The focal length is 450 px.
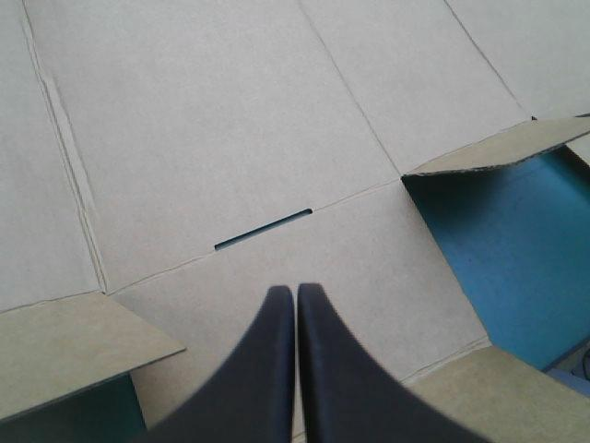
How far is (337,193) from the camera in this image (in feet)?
0.90

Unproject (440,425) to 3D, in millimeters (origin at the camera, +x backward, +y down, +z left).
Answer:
(-61, 30, -20)

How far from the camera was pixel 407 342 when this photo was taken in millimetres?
245

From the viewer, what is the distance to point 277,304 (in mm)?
103

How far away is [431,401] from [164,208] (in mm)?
172

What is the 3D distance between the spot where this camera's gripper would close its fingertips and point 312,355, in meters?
0.04

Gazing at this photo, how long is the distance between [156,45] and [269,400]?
0.926 ft

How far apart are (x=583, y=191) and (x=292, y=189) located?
0.601 feet

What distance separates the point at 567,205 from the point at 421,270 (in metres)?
0.11

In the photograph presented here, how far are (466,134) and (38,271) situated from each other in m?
0.27

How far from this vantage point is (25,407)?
5.13 inches

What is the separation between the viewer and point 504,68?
0.32 metres

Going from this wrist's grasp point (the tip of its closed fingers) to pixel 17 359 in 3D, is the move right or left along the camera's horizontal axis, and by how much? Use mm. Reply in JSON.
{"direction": "left", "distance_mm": 98}

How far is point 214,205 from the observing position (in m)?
0.27

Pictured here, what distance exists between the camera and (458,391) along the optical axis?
219mm

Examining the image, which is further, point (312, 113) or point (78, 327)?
point (312, 113)

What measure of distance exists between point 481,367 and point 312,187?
13.1 centimetres

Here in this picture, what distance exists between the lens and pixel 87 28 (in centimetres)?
30.3

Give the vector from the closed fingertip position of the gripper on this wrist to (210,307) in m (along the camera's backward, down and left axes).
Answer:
(-0.122, 0.026, 0.044)

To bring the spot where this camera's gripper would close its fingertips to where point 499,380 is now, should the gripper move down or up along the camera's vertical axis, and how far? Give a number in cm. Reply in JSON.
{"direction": "down", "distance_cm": 5.4}

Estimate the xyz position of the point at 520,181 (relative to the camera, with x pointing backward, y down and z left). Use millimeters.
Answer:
(-288, -11, -144)

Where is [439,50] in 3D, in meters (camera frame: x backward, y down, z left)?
(-0.324, -0.105, -0.104)

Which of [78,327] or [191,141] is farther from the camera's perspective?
[191,141]

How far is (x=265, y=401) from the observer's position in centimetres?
6.8
